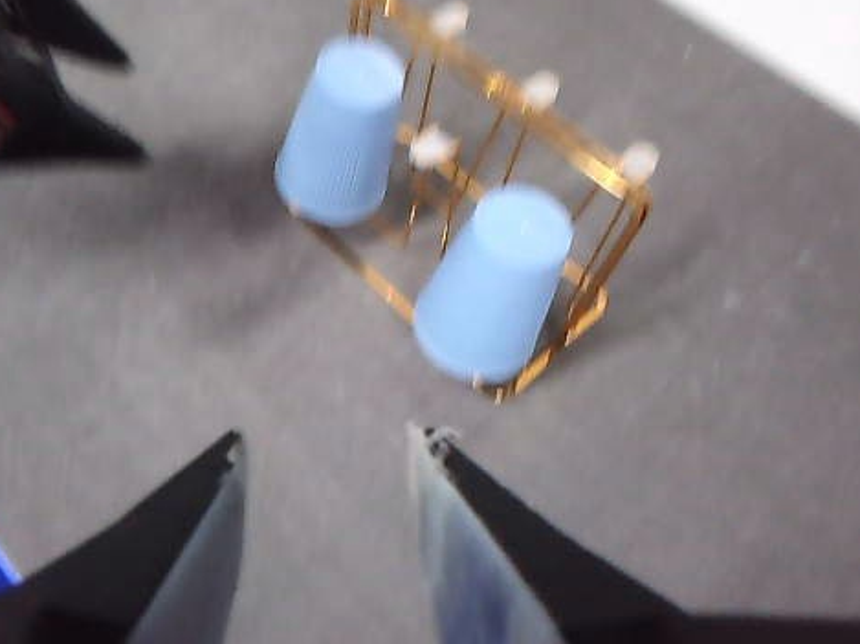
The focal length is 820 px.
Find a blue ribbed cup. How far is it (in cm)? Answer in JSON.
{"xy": [332, 169], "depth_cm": 53.0}
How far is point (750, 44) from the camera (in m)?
0.79
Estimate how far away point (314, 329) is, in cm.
57.5
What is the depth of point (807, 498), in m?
0.55
